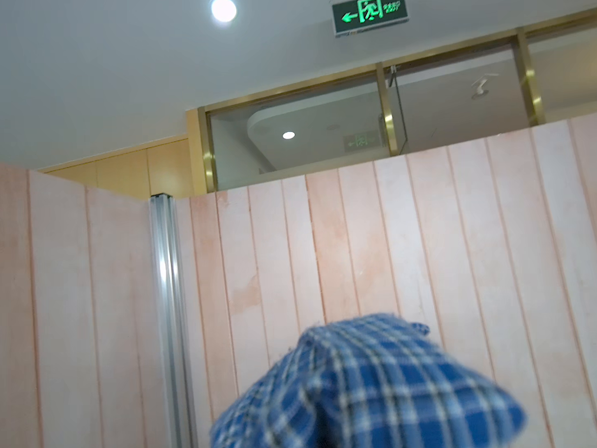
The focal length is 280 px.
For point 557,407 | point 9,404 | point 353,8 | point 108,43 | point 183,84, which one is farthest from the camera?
point 183,84

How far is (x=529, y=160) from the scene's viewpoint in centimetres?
47.3

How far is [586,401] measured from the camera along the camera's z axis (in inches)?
15.87

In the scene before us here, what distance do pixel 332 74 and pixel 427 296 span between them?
6.027 ft

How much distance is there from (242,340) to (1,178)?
1.320ft

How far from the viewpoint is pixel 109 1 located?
1.521 m

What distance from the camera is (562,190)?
45.4cm

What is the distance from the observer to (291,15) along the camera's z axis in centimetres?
158.6

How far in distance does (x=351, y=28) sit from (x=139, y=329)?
142.9 cm

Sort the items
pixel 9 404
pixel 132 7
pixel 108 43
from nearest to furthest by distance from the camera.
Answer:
pixel 9 404
pixel 132 7
pixel 108 43

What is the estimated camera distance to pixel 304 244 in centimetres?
53.6

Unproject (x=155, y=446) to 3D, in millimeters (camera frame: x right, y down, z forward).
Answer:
(-240, 353, 474)

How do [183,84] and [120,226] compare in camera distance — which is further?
[183,84]

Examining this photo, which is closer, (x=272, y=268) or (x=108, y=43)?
(x=272, y=268)

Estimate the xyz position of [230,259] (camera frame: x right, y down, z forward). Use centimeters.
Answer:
(-13.1, 6.7, 55.4)

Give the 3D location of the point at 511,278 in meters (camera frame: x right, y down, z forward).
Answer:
(0.377, 0.090, 0.455)

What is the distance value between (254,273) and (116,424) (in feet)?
0.957

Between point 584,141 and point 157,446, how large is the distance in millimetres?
892

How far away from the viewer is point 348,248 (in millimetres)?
522

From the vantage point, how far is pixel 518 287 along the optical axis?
450 millimetres

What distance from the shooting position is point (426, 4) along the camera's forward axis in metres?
1.534

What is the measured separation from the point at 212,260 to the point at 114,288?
0.526ft

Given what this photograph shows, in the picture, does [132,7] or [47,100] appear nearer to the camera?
[132,7]
